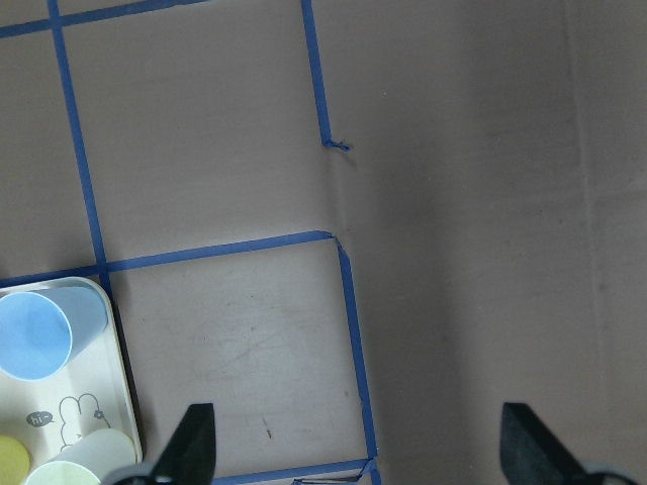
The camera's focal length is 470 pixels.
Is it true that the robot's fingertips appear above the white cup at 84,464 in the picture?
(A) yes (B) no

A

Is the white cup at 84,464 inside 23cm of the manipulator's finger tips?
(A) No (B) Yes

A

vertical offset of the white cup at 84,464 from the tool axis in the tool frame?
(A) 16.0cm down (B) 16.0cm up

A

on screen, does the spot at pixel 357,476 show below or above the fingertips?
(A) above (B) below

B

